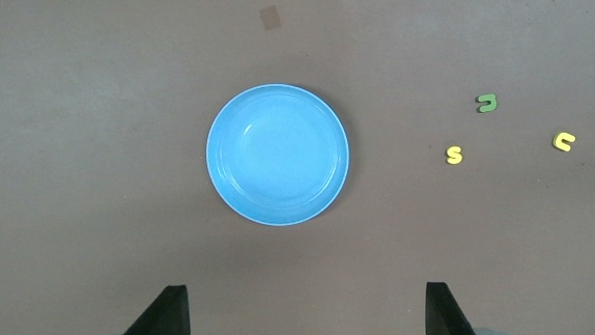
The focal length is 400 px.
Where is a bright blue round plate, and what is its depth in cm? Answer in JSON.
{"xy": [277, 141], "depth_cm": 57.2}
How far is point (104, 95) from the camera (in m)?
0.576
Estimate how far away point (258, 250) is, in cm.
59.9
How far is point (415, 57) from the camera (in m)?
0.558
